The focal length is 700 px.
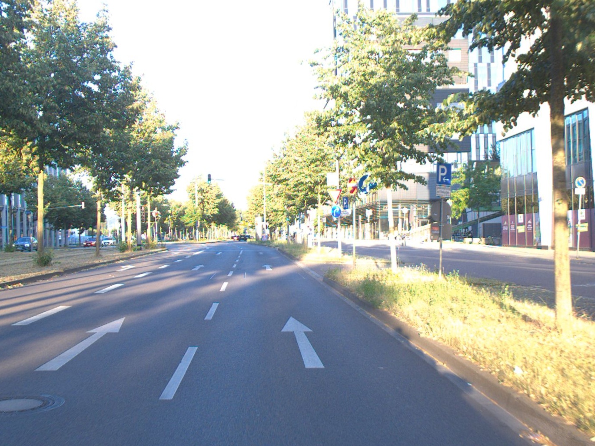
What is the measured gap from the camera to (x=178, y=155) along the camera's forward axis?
165 feet

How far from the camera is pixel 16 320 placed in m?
12.4

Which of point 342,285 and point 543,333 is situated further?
point 342,285

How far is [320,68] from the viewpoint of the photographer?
19.2m

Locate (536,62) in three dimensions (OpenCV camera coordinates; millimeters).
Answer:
(3237, -2082, 9525)

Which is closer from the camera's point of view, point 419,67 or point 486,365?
point 486,365

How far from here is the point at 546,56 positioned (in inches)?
374

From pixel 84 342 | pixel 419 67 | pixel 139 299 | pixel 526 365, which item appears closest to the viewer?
pixel 526 365

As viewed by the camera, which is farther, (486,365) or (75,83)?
(75,83)

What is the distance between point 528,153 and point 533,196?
2.69 metres

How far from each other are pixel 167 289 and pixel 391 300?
25.7 ft

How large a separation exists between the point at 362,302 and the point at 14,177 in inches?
1847

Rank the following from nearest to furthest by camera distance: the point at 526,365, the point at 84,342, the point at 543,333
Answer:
the point at 526,365 < the point at 543,333 < the point at 84,342

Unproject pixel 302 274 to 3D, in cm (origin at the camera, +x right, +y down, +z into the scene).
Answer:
(17, 178, 2535)

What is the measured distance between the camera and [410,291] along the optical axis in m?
13.9

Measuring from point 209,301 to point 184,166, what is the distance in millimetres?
34985

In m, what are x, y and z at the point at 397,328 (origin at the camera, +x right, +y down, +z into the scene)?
(1.58, 1.61, 11.15)

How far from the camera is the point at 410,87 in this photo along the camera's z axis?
732 inches

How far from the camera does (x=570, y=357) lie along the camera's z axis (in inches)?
278

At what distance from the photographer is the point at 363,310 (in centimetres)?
1381

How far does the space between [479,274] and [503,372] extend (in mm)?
17030

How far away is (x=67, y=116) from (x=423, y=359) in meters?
22.1

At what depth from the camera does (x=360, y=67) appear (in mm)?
17851
